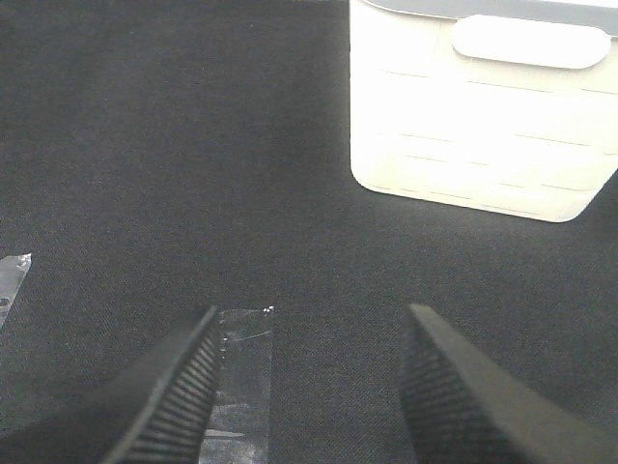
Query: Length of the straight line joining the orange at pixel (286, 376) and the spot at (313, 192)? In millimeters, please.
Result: can't see any orange
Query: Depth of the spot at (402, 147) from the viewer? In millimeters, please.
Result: 410
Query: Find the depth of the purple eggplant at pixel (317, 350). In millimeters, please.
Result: no purple eggplant in view
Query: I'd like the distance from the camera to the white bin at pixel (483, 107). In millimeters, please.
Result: 359
